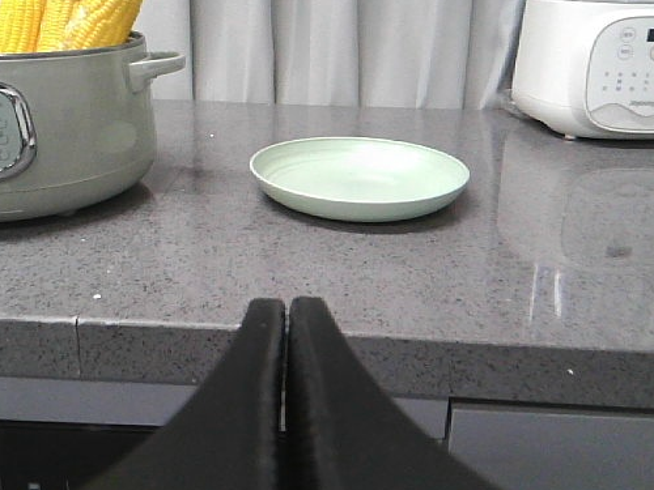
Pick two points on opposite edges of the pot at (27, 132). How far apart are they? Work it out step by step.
Physical size ≈ 12.1 cm
Endpoints: (27, 54), (27, 217)
Size in the image = 217 - 54 = 163 px
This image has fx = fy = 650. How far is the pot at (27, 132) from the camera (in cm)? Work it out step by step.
Depth = focal length * physical size / size in the image = 650 * 12.1 / 163 = 48.3 cm
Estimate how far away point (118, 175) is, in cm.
52.9
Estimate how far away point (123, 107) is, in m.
0.521
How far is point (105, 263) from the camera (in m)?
0.454
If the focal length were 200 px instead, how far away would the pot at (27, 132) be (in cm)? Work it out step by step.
Depth = focal length * physical size / size in the image = 200 * 12.1 / 163 = 14.8 cm
